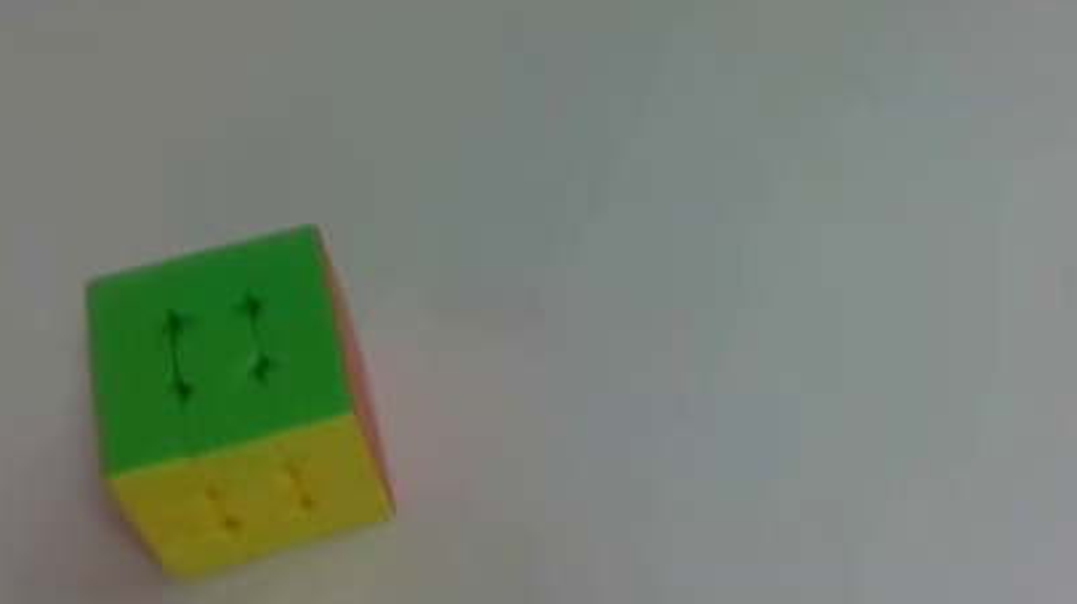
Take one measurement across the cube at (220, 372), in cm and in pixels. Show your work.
Actual size ≈ 7.1 cm
Endpoints: (192, 257), (265, 551)
Size in pixels = sqrt((265 - 192)^2 + (551 - 257)^2) = 303 px
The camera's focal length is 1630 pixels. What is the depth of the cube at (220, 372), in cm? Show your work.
Depth = focal length * actual size / size in pixels = 1630 * 7.1 / 303 = 38.2 cm
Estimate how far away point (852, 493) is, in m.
0.400
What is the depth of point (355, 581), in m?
0.388
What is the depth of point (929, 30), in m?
0.491
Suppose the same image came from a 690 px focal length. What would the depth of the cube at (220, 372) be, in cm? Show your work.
Depth = focal length * actual size / size in pixels = 690 * 7.1 / 303 = 16.2 cm
